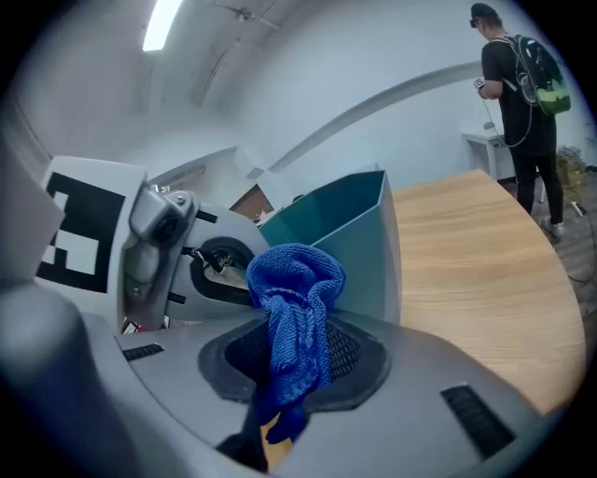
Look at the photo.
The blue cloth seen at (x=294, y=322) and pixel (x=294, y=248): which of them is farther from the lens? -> pixel (x=294, y=248)
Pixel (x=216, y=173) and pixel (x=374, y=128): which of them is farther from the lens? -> pixel (x=216, y=173)
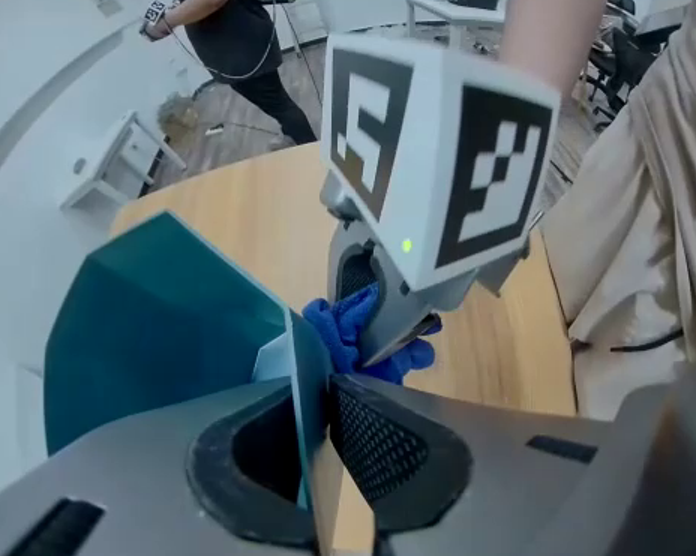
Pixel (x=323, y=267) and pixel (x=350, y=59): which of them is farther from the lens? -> pixel (x=323, y=267)
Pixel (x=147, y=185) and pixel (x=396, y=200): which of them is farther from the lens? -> pixel (x=147, y=185)
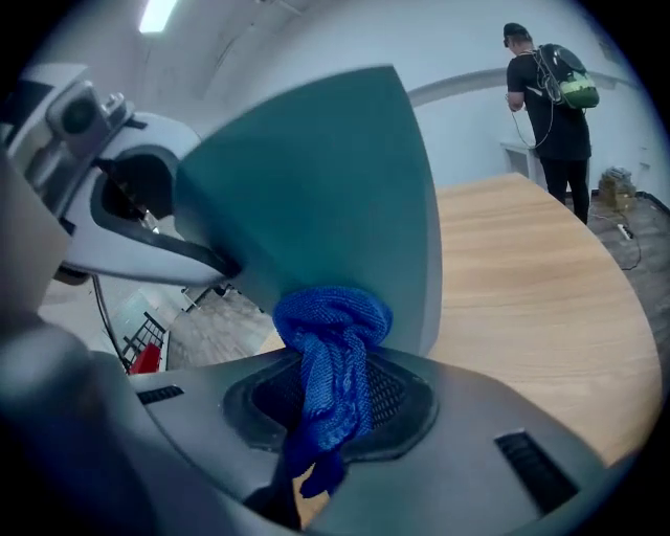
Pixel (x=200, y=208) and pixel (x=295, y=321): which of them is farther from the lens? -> pixel (x=295, y=321)
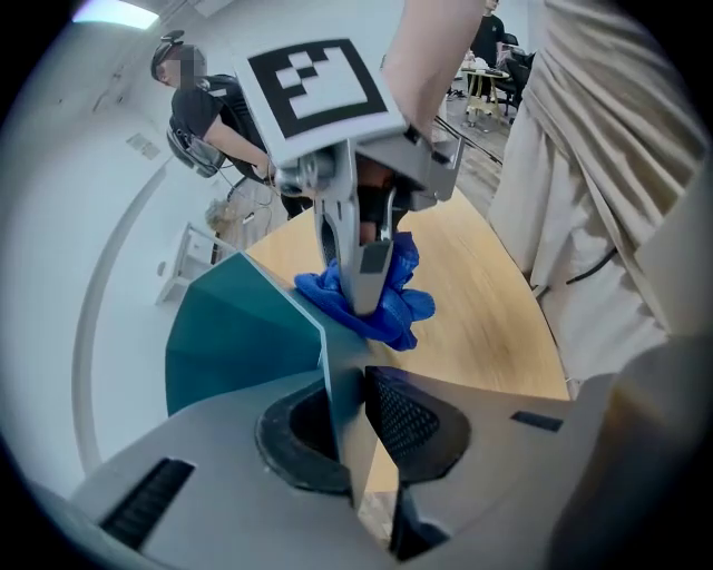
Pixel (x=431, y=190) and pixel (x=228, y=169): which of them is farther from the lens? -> pixel (x=228, y=169)
